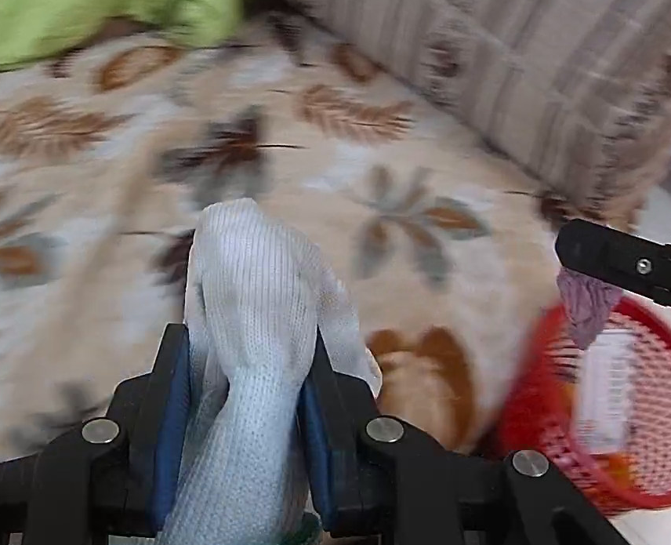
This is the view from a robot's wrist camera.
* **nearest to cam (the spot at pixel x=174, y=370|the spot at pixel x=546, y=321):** The spot at pixel x=174, y=370.
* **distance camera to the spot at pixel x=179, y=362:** 10.0 centimeters.
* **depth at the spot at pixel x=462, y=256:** 40.4 centimeters.
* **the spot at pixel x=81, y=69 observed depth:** 52.1 centimeters.
